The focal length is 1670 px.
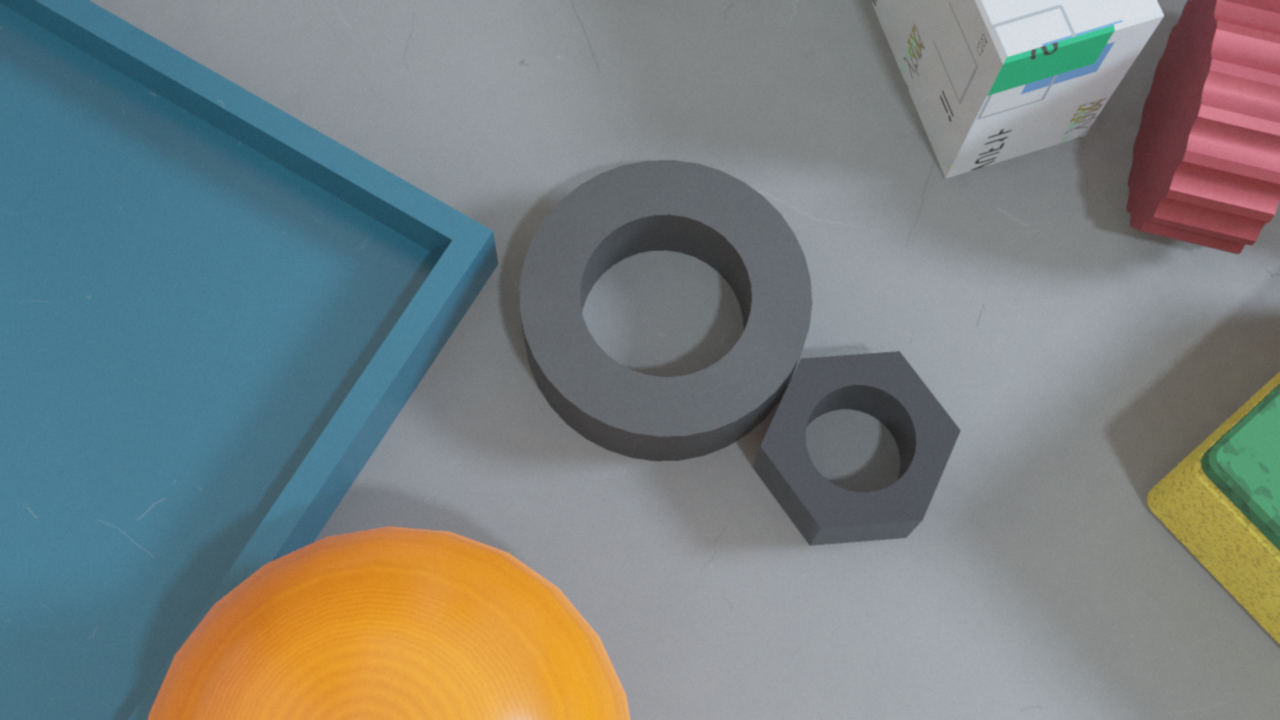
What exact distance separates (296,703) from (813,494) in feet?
0.348

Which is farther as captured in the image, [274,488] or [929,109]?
[929,109]

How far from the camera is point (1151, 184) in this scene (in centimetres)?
31.7

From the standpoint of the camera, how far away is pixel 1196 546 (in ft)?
1.022

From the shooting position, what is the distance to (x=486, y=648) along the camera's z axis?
0.243 meters

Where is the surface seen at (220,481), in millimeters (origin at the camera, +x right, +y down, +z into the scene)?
(-79, 23, 314)

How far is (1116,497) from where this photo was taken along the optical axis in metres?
0.320

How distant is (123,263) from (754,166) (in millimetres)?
126

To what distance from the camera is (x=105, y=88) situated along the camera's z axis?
33.7 cm

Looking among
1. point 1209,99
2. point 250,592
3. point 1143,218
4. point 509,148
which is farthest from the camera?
point 509,148

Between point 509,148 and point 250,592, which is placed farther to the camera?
point 509,148

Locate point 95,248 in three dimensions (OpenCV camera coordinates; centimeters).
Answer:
(-10.7, -2.2, 32.7)

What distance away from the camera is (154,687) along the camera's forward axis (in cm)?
28.7

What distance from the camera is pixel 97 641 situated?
11.98 inches

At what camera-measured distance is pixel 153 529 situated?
0.311 m

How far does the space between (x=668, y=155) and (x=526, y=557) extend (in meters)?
0.087

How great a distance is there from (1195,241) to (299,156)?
0.172m
